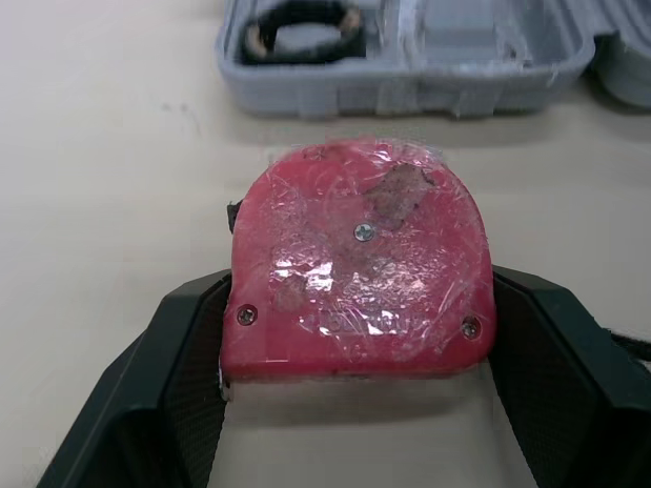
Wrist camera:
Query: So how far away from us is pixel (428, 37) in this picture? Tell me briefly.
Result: It's about 0.150 metres away.
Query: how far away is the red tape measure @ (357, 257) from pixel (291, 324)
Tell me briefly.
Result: They're about 0.019 metres apart.
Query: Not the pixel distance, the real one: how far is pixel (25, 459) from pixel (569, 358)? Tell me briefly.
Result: About 0.113 metres, straight-line.
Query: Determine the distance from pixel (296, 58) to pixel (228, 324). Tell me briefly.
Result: About 0.091 metres.
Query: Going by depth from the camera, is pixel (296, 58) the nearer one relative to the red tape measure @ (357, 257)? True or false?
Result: False.
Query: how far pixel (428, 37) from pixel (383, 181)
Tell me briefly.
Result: I get 0.086 metres.
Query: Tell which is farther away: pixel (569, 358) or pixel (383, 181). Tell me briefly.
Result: Looks like pixel (383, 181).
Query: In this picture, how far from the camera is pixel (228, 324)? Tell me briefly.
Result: Roughly 0.083 metres.
